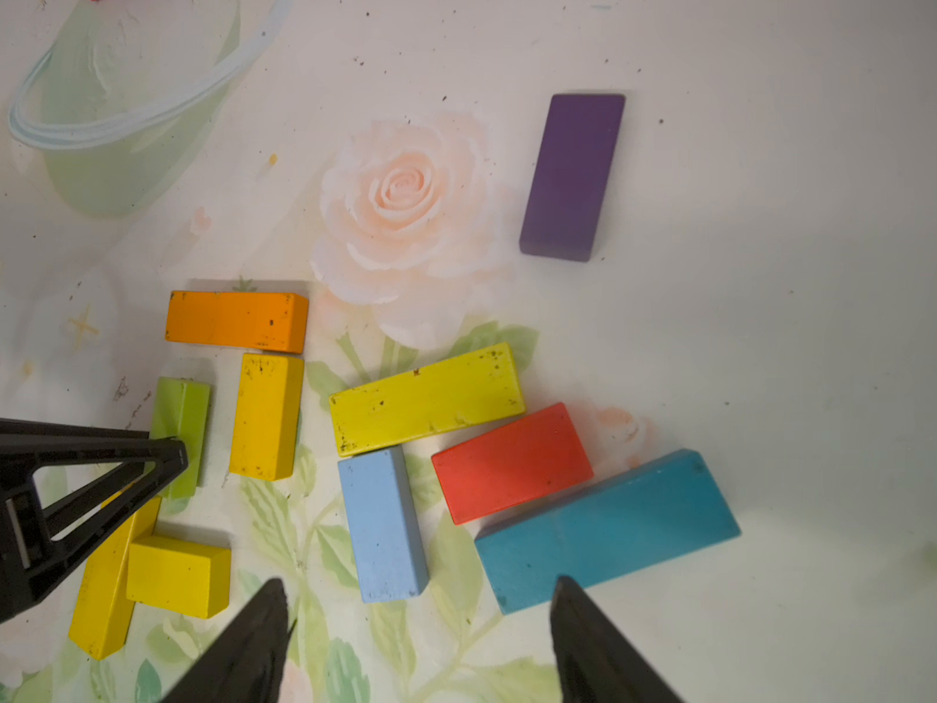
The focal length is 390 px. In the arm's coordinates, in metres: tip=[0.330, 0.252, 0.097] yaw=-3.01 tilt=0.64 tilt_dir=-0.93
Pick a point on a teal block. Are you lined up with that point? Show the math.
Teal block: pixel (608, 525)
Going straight down, the gripper lands at: (480, 510)
Error right in the picture ≈ 0.048 m
Error up in the picture ≈ -0.001 m
Picture right, in the arm's axes = (cos(yaw), sin(yaw)) = (cos(-3.01), sin(-3.01)) = (-0.991, -0.131)
Picture up, in the arm's axes = (-sin(yaw), cos(yaw)) = (0.131, -0.991)
Move = error right × picture right + error up × picture up = 0.048 × (-0.991, -0.131) + (-0.001) × (0.131, -0.991) = (-0.048, -0.005) m
Goal = tip + move = (0.330, 0.252) + (-0.048, -0.005) = (0.282, 0.247) m
Length of the move = √((-0.048)² + (-0.005)²) = 0.048 m
Lined up (within 0.02 m)? 0.048 ≥ 0.02, so no
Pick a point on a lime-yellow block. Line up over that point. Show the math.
Lime-yellow block: pixel (426, 397)
Going straight down, the gripper lands at: (480, 510)
Error right in the picture ≈ -0.024 m
Error up in the picture ≈ 0.043 m
Picture right, in the arm's axes = (cos(yaw), sin(yaw)) = (cos(-3.01), sin(-3.01)) = (-0.991, -0.131)
Picture up, in the arm's axes = (-sin(yaw), cos(yaw)) = (0.131, -0.991)
Move = error right × picture right + error up × picture up = -0.024 × (-0.991, -0.131) + 0.043 × (0.131, -0.991) = (0.029, -0.039) m
Goal = tip + move = (0.330, 0.252) + (0.029, -0.039) = (0.359, 0.213) m
Length of the move = √(0.029² + (-0.039)²) = 0.049 m
Lined up already (within 0.02 m)? 0.049 ≥ 0.02, so no
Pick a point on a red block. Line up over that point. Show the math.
Red block: pixel (509, 463)
Going straight down, the gripper lands at: (480, 510)
Error right in the picture ≈ 0.012 m
Error up in the picture ≈ 0.019 m
Picture right, in the arm's axes = (cos(yaw), sin(yaw)) = (cos(-3.01), sin(-3.01)) = (-0.991, -0.131)
Picture up, in the arm's axes = (-sin(yaw), cos(yaw)) = (0.131, -0.991)
Move = error right × picture right + error up × picture up = 0.012 × (-0.991, -0.131) + 0.019 × (0.131, -0.991) = (-0.009, -0.020) m
Goal = tip + move = (0.330, 0.252) + (-0.009, -0.020) = (0.321, 0.232) m
Length of the move = √((-0.009)² + (-0.020)²) = 0.022 m
Lined up already (within 0.02 m)? 0.022 ≥ 0.02, so no
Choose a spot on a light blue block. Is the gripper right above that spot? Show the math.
Light blue block: pixel (382, 522)
Going straight down, the gripper lands at: (480, 510)
Error right in the picture ≈ -0.045 m
Error up in the picture ≈ -0.009 m
Picture right, in the arm's axes = (cos(yaw), sin(yaw)) = (cos(-3.01), sin(-3.01)) = (-0.991, -0.131)
Picture up, in the arm's axes = (-sin(yaw), cos(yaw)) = (0.131, -0.991)
Move = error right × picture right + error up × picture up = -0.045 × (-0.991, -0.131) + (-0.009) × (0.131, -0.991) = (0.043, 0.015) m
Goal = tip + move = (0.330, 0.252) + (0.043, 0.015) = (0.373, 0.267) m
Length of the move = √(0.043² + 0.015²) = 0.046 m
Lined up (within 0.02 m)? 0.046 ≥ 0.02, so no
